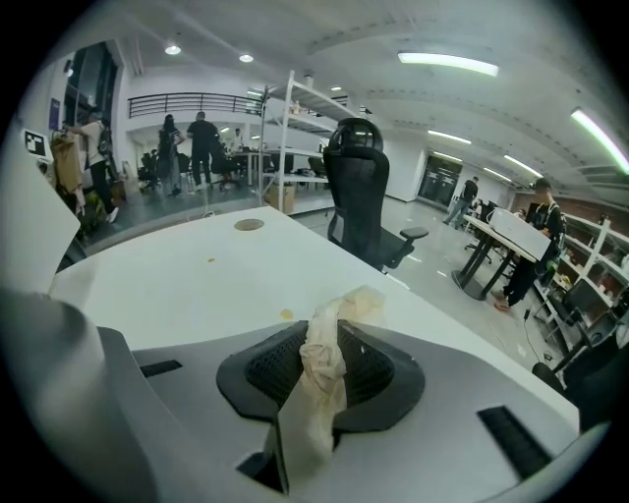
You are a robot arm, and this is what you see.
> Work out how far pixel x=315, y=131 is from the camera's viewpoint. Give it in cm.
206.8
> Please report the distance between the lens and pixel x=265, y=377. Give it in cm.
6.1
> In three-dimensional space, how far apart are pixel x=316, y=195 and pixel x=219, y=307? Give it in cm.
347.9
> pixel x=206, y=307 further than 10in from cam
No.
